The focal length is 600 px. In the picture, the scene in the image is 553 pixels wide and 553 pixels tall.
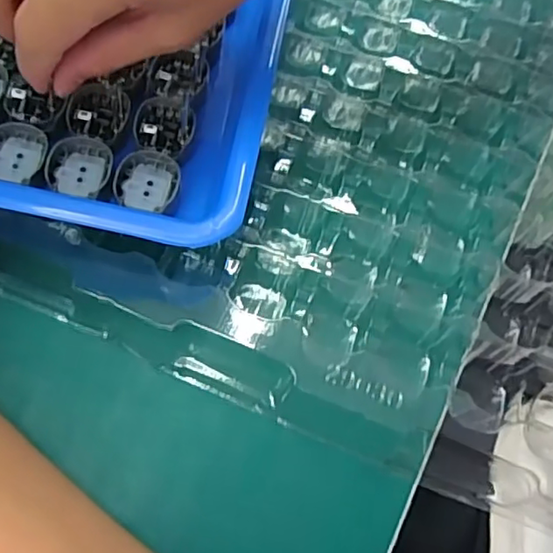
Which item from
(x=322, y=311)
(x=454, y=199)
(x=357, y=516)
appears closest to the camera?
(x=357, y=516)

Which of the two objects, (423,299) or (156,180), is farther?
(423,299)

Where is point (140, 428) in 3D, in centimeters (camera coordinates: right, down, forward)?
(-5.3, 5.9, 23.1)

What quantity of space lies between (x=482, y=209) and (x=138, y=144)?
16.4cm

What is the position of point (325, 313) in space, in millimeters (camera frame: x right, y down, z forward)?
(21, 16, 262)

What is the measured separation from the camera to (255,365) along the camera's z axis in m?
0.25

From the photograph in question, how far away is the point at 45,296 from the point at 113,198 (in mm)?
56

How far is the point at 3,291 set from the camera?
0.25 meters

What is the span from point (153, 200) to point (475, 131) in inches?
6.96

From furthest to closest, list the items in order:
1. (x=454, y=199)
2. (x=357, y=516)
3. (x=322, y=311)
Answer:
(x=454, y=199)
(x=322, y=311)
(x=357, y=516)

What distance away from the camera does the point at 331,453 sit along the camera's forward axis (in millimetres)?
238

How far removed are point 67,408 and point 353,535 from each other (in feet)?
0.39

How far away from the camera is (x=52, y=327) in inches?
9.68

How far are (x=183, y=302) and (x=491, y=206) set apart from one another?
15.4 centimetres

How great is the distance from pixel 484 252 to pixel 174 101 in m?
0.15

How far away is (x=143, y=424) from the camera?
23.2cm

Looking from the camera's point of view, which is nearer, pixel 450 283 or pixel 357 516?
pixel 357 516

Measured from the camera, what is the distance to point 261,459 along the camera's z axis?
0.23m

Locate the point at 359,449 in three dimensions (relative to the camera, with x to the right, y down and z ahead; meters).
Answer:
(0.032, 0.068, 0.239)

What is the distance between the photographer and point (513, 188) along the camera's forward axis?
30.1 centimetres

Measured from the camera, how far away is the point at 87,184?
23.3 cm

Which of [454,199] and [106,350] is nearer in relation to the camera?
[106,350]

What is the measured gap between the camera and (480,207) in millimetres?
295
